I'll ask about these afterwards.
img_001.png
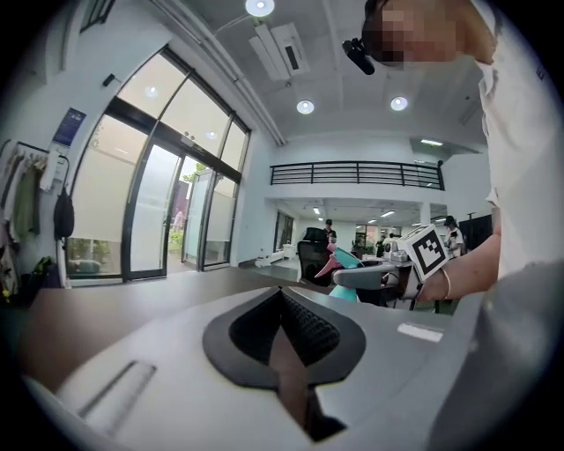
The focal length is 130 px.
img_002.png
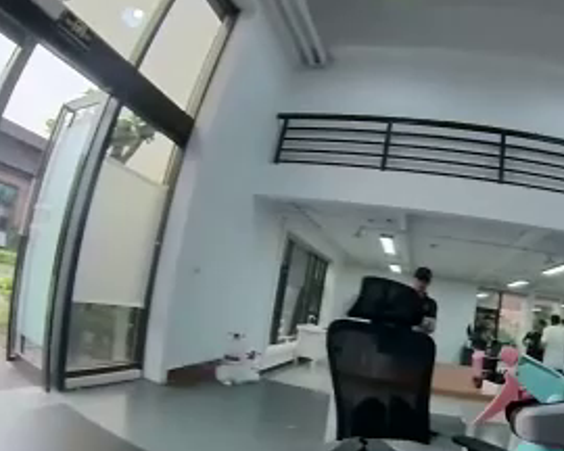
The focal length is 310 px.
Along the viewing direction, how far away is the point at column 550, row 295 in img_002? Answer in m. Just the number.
4.01
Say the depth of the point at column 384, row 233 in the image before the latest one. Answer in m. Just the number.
5.36
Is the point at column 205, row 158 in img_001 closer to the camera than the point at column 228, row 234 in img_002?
yes
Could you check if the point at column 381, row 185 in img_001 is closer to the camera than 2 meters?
no
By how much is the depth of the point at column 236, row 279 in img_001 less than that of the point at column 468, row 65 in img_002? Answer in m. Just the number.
3.03
